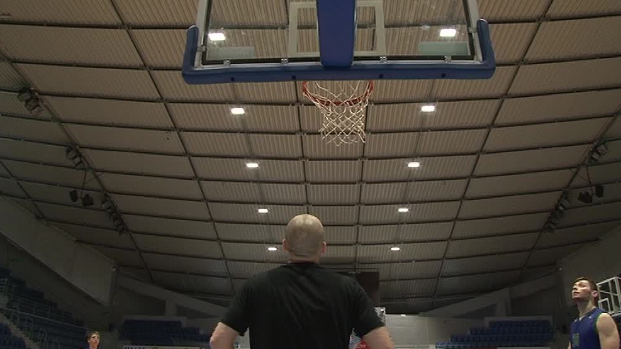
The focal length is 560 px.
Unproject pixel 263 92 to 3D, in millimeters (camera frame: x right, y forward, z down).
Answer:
(-1431, 17360, -2515)

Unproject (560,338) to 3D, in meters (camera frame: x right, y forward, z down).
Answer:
(12.95, 29.22, 8.52)

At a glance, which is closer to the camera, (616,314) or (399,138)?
(616,314)

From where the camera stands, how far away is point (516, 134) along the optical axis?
19.5 meters

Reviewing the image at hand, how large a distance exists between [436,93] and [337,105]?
3.65 m

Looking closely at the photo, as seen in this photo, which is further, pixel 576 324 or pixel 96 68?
pixel 96 68

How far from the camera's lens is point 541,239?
26.7 m

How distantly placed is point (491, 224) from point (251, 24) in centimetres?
1641

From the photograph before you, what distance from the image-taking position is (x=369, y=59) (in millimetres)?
6422

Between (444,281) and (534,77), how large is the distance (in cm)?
1672

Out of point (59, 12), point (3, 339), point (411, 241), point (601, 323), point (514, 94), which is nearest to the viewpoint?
point (601, 323)

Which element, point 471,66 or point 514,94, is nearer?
point 471,66

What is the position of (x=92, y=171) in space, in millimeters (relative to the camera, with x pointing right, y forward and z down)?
(-8446, 21977, -122)

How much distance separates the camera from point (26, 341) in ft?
74.1

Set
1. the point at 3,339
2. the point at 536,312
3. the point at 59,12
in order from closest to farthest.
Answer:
the point at 59,12, the point at 3,339, the point at 536,312

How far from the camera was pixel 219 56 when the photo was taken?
6.62 m

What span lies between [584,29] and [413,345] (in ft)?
67.2

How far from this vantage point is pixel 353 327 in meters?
2.65

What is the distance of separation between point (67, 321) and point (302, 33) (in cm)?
2489

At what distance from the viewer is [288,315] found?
8.45ft

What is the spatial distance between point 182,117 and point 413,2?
9.06m

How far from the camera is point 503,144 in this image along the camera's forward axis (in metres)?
20.0

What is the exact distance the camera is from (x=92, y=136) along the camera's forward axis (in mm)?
20012
